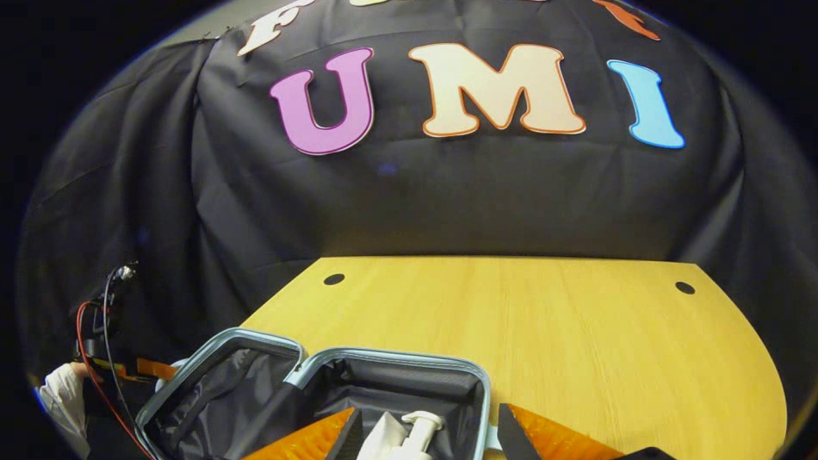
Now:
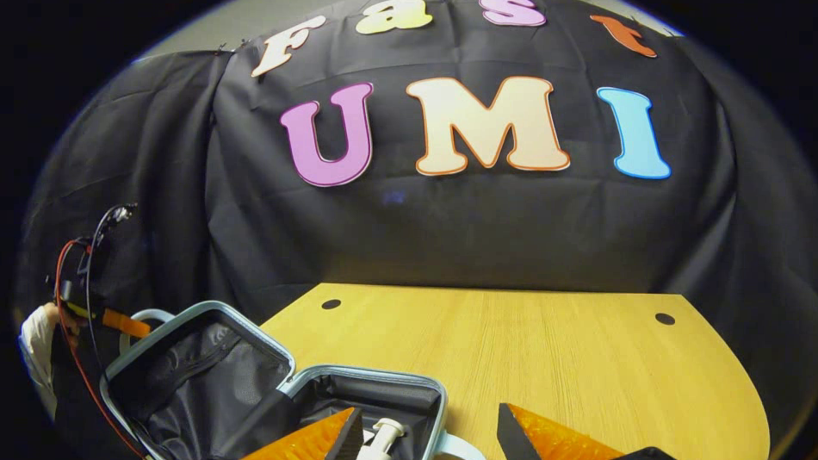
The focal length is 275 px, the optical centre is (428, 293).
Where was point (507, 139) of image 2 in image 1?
[520, 101]
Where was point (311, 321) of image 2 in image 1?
[313, 300]
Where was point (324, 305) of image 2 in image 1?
[326, 281]
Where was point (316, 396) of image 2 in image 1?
[329, 385]
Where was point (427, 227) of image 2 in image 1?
[436, 193]
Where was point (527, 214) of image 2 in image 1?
[543, 178]
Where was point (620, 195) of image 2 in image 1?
[636, 162]
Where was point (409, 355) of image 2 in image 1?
[428, 331]
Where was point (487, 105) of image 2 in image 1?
[497, 69]
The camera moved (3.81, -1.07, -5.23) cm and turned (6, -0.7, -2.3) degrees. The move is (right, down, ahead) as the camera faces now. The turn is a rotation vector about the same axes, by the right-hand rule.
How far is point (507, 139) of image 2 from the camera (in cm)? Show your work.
Match in image 1: (520, 101)
Lens distortion: too large to triangulate
Estimated depth ≈ 54.6 cm
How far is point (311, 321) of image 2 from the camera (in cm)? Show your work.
Match in image 1: (313, 300)
Lens distortion: too large to triangulate
Estimated depth ≈ 66.1 cm
